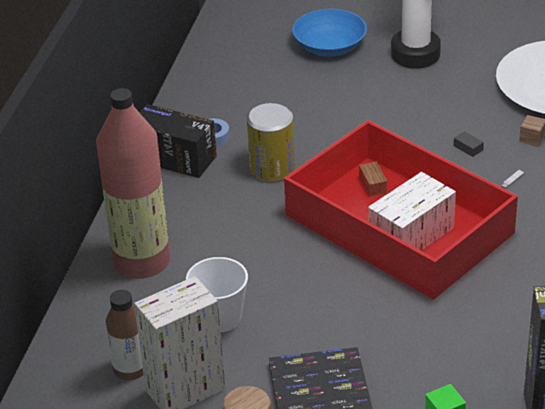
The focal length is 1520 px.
What's the distance from my viewpoint to the bottle @ x=123, y=336 (meters)?
2.09
Can you tell if the block @ x=373, y=179 is more than 2 m away from the camera?
Yep
Can you tell me whether the box @ x=180, y=344 or the bowl @ x=329, y=31 is closer to the camera?
box
